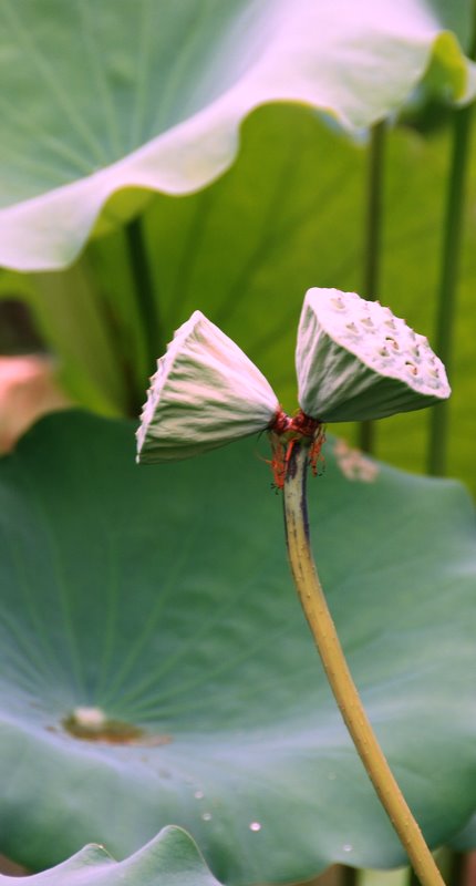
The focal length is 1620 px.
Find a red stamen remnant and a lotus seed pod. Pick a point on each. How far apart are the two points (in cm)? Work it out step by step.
Red stamen remnant: pixel (288, 442), depth ≈ 82.5 cm
Lotus seed pod: pixel (362, 360), depth ≈ 77.2 cm
Gap across the image ≈ 5.2 cm
Depth gap = 82.5 − 77.2 = 5.3 cm
Total distance = √(gap across the image² + depth gap²) = √(5.2² + 5.3²) = 7.4 cm
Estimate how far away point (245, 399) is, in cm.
80.1
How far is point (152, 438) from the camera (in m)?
0.791
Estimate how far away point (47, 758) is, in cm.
117.1
